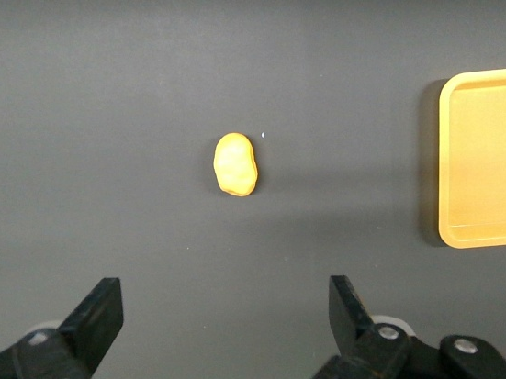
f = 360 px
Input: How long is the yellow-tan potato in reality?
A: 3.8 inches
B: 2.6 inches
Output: A
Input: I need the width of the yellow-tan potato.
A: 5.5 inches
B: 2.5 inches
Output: B
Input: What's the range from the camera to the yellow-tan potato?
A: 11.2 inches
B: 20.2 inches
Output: B
